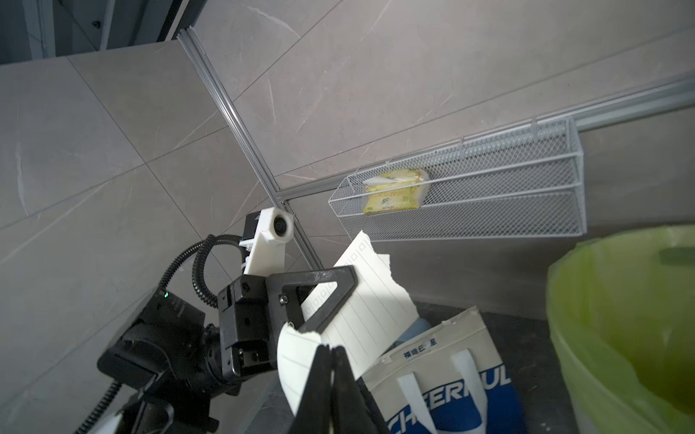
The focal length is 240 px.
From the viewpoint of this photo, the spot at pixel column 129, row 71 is 61.0 centimeters away.
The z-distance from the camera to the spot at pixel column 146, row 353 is 19.6 centimeters.
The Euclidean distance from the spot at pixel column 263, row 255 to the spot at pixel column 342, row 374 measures 17.8 centimeters.
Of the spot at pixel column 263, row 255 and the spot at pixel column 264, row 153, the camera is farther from the spot at pixel column 264, row 153.
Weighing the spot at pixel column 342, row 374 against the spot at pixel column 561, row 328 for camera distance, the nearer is the spot at pixel column 342, row 374.
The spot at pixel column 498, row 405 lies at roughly 36.2 centimeters from the camera.
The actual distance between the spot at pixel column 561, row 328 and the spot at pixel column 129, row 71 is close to 94.9 centimeters.
